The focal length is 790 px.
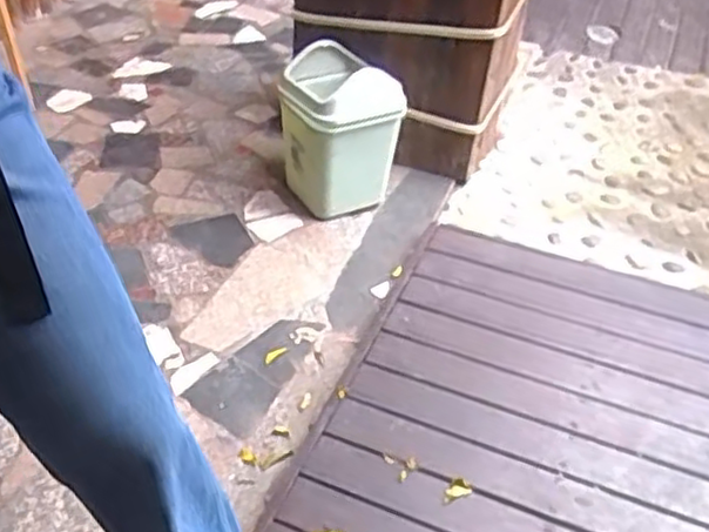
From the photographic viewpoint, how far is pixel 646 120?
7.496ft

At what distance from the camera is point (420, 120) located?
1.934m

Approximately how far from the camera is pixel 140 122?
2164 millimetres

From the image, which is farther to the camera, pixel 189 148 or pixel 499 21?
pixel 189 148

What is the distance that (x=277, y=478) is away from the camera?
4.028 feet

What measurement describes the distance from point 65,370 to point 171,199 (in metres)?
1.331

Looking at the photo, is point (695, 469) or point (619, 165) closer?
point (695, 469)

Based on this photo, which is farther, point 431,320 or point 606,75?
point 606,75

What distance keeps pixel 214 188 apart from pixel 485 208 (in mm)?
643

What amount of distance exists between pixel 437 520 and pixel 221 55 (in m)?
1.795

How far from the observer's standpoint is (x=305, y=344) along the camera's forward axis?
1485 millimetres

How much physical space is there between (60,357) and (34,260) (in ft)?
0.243

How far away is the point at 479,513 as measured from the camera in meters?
1.156

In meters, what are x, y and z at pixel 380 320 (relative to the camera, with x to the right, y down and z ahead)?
(0.048, 0.105, 1.521)

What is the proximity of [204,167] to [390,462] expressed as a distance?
1031mm

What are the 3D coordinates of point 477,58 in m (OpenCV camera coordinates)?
(0.262, -0.450, 1.830)

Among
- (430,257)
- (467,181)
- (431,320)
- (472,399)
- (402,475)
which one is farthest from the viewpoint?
(467,181)

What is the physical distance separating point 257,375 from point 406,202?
701 mm

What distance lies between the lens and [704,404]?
1.379m

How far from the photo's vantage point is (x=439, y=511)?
1153 mm

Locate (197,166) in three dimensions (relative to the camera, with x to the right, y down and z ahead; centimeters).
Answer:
(-39.5, -24.7, 198.1)

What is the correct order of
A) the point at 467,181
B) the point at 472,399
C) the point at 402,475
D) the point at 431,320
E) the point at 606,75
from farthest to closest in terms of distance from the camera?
the point at 606,75, the point at 467,181, the point at 431,320, the point at 472,399, the point at 402,475

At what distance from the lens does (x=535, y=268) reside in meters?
1.677
